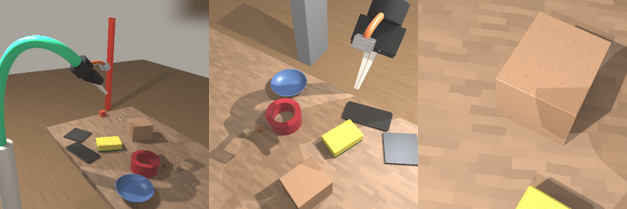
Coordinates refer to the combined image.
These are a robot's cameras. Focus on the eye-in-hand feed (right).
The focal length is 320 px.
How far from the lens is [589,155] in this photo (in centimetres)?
37.2

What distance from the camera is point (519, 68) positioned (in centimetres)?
32.7

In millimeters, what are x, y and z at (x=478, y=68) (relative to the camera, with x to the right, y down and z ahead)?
(-56, -46, 420)

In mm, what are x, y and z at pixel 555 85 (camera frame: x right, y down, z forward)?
(33, -19, 319)

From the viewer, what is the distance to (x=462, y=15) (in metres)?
0.459

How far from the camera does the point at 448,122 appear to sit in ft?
1.261

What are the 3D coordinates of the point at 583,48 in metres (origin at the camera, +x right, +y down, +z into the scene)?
(0.065, -0.059, 0.341)

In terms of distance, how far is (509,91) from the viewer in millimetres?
328

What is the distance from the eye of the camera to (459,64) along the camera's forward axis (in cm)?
42.2

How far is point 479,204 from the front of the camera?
343 mm

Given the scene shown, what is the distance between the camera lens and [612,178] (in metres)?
0.361

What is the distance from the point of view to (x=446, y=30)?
0.446 meters
